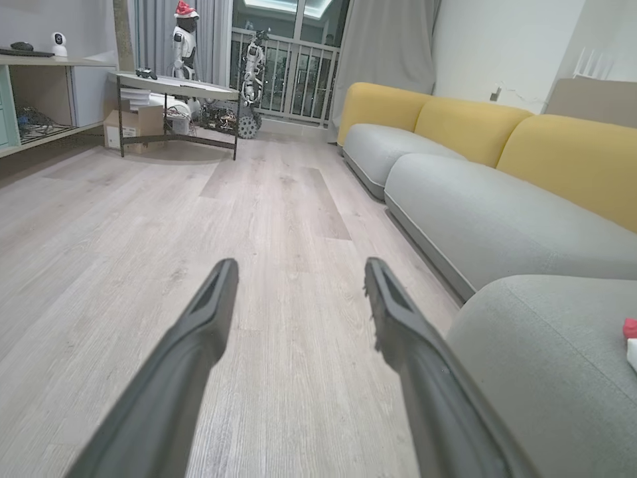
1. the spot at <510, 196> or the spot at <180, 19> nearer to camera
The spot at <510, 196>, by the look of it.
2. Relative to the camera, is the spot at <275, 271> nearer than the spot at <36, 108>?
yes
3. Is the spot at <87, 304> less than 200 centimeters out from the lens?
yes
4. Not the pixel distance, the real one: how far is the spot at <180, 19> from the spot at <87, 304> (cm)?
~292 centimeters
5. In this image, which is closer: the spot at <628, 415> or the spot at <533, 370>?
Looks like the spot at <628, 415>.
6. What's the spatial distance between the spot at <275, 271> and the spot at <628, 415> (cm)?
I get 90 centimeters.
